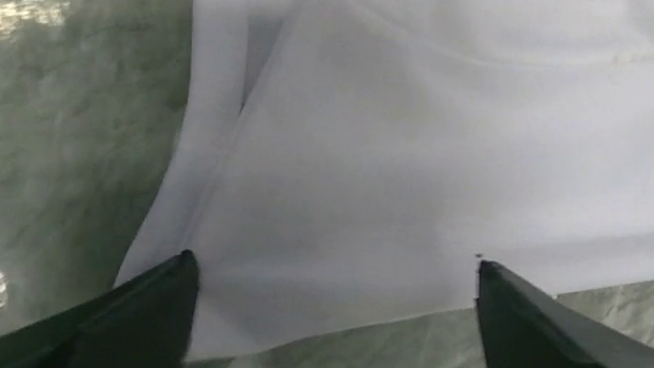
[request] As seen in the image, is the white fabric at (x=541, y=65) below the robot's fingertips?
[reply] No.
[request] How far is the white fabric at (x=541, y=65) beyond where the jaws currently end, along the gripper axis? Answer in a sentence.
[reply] The remaining forward travel before the fingers are even with the white fabric at (x=541, y=65) is 7.7 centimetres.
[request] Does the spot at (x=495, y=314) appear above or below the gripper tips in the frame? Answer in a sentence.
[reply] The spot at (x=495, y=314) appears below the gripper tips in the frame.
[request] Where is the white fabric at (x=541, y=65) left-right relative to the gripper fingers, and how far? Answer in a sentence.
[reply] To be in line with the white fabric at (x=541, y=65), the fingertips should slide 6.8 centimetres to the right.
